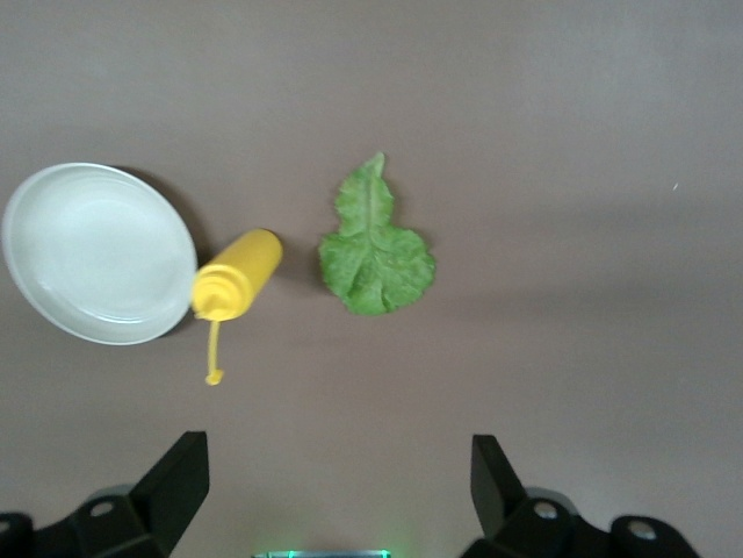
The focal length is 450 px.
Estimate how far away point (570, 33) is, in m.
0.414
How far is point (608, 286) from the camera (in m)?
0.496
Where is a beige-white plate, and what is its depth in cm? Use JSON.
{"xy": [100, 254], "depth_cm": 48.9}
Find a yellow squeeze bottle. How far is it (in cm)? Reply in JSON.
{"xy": [236, 274], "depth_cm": 35.2}
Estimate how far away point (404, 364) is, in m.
0.532
